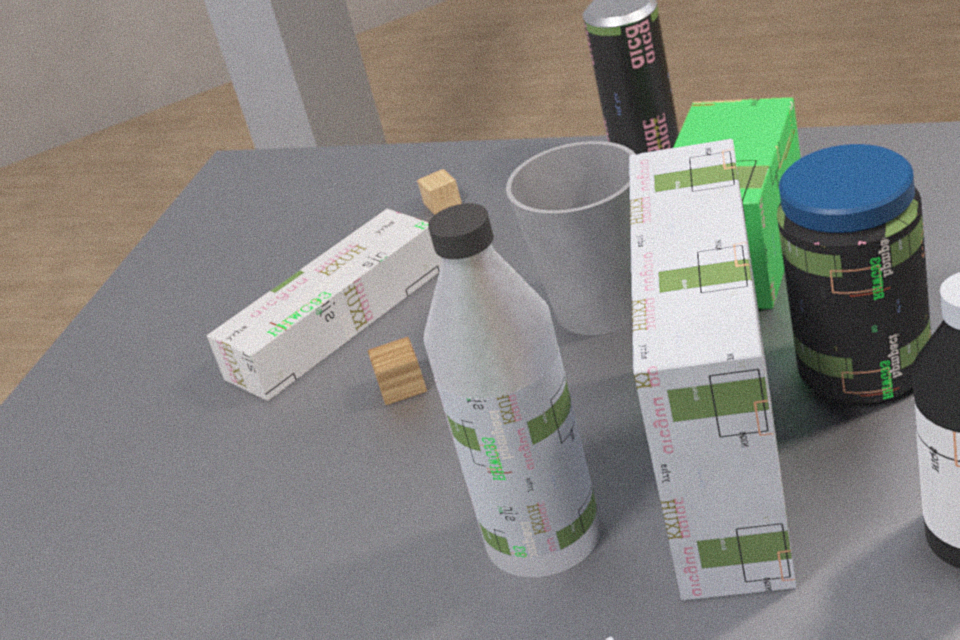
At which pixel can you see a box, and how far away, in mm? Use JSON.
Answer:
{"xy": [705, 374], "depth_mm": 711}

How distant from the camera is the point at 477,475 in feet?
2.64

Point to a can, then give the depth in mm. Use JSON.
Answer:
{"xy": [632, 74], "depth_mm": 1096}

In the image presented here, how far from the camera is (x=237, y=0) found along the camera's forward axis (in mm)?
2067

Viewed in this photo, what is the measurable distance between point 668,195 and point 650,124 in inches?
11.66

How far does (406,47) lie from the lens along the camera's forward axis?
3629 mm

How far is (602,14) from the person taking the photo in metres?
1.09

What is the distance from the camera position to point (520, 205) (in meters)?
0.96

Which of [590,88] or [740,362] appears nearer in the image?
[740,362]

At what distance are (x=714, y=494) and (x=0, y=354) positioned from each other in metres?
2.37

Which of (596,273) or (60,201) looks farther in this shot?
(60,201)

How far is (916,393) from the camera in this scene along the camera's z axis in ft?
2.41

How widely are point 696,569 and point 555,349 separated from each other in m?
0.13

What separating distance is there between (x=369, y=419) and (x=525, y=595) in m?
0.20

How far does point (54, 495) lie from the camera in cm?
99.4

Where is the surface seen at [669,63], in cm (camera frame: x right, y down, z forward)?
(40.0, -54.2, 325.6)

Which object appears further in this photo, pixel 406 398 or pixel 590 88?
pixel 590 88

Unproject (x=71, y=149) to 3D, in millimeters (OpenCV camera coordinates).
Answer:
(-949, -396, 3581)

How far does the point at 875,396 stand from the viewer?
0.88 m
